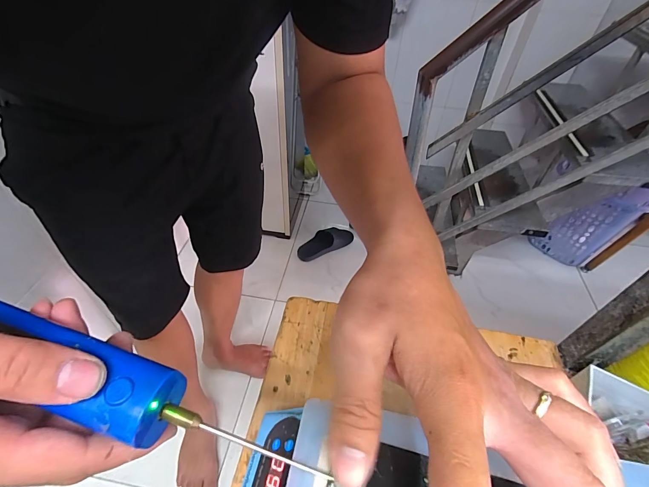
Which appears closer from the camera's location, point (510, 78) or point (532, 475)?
point (532, 475)

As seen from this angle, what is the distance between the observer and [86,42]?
1.247ft

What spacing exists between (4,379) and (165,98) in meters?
0.426

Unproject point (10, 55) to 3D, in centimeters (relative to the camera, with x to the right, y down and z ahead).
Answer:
(-31.6, -18.9, 33.2)

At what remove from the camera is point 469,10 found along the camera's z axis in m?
1.117

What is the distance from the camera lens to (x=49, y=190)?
45.7cm

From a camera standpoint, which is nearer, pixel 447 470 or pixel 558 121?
pixel 447 470

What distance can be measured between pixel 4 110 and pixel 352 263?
112.4 centimetres

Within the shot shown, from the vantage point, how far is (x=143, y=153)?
46.1 centimetres

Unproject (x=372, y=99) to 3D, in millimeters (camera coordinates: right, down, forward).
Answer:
(44, -130, 297)

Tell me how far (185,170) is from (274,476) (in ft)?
1.427

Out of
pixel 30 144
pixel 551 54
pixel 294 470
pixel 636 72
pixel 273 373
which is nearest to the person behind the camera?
pixel 294 470

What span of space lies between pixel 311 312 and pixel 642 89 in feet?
2.430

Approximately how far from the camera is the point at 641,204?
3.634 feet

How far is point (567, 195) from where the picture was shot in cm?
103.9

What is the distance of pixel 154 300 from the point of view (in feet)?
1.851

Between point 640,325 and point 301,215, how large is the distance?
1.332 metres

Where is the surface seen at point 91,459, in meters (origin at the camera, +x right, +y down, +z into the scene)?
(-0.104, 0.097, 0.147)

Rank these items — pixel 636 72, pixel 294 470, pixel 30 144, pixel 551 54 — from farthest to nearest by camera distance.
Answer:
pixel 551 54, pixel 636 72, pixel 30 144, pixel 294 470

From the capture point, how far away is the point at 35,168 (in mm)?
439

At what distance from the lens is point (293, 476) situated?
0.506 feet

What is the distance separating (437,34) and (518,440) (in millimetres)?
1381

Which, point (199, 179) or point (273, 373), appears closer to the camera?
point (273, 373)
